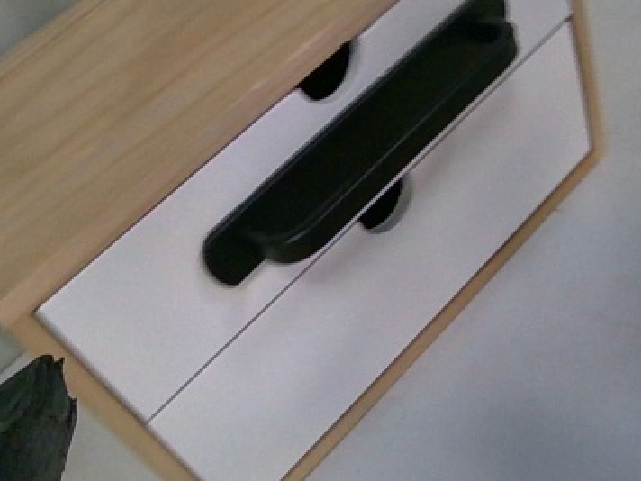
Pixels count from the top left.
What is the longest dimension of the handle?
18 cm
